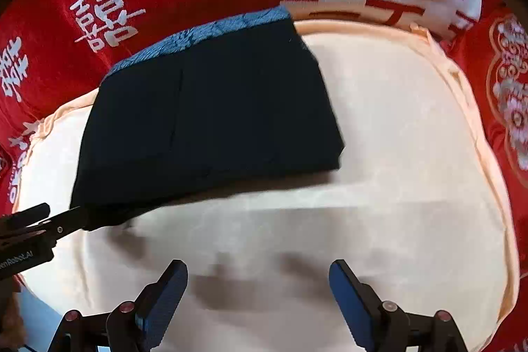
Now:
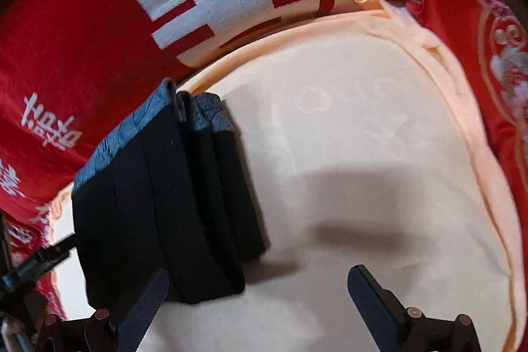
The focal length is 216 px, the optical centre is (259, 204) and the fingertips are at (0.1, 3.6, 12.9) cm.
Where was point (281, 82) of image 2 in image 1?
[353, 53]
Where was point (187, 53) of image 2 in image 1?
[289, 3]
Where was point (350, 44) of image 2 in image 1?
[401, 51]
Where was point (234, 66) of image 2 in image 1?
[315, 31]
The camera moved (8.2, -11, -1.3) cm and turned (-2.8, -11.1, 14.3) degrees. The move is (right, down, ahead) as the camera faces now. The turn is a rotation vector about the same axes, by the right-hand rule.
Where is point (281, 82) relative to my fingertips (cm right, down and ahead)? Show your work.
Same point in image 1: (353, 53)
Lens distortion: too large to triangulate
Depth ≈ 18.5 cm
Right of the camera ≈ 2.2 cm
Down from the camera ≈ -11.9 cm
Offset = (right, down, depth) - fingertips = (2.2, -11.9, 18.5) - (0.1, 3.6, 12.9) = (2.1, -15.5, 5.6) cm
Is that point where the fingertips would close? no
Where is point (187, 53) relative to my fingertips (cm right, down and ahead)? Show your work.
Same point in image 1: (289, 3)
Lens distortion: too large to triangulate
Depth ≈ 18.3 cm
Right of the camera ≈ -7.8 cm
Down from the camera ≈ -16.6 cm
Offset = (right, down, depth) - fingertips = (-7.8, -16.6, 18.3) - (0.1, 3.6, 12.9) = (-7.9, -20.2, 5.4) cm
Is that point where the fingertips would close? no
